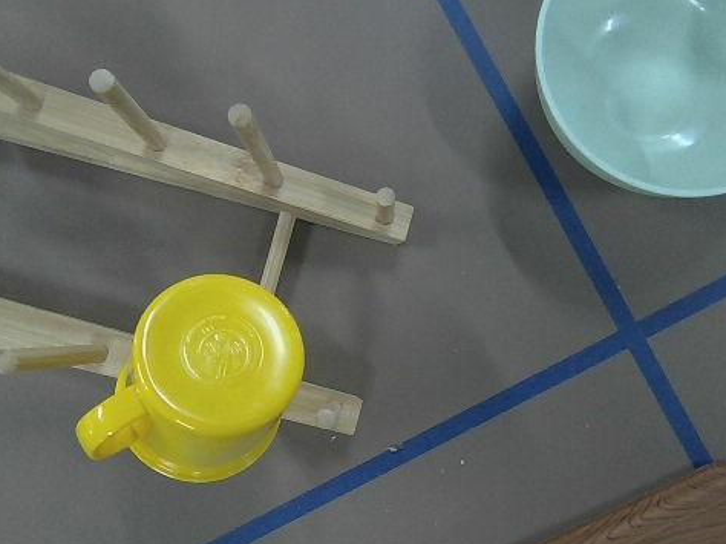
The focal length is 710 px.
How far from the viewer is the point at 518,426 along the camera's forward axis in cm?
36.7

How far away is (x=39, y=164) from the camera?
0.385m

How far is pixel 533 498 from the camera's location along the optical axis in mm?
362

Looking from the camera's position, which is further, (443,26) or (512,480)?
(443,26)

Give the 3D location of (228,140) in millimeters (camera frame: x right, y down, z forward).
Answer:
(-72, -71, 383)

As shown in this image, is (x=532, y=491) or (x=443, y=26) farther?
(x=443, y=26)

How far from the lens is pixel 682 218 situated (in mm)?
375

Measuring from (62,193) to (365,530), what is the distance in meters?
0.242

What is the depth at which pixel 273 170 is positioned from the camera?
0.322 m

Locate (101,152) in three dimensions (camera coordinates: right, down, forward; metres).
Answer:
(-0.135, -0.062, 0.366)

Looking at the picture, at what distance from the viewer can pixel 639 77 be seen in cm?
37.3

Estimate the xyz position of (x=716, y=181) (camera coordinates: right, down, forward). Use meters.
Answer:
(0.161, -0.041, 0.333)

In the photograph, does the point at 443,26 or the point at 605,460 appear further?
the point at 443,26

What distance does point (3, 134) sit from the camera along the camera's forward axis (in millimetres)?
370

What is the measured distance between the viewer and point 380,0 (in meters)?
0.390

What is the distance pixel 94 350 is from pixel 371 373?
0.456ft

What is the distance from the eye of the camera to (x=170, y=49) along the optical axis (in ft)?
1.278

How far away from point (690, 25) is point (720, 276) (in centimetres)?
12.8

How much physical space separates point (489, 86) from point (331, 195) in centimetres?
10.7

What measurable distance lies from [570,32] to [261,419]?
0.244m

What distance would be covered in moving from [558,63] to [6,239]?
0.301m
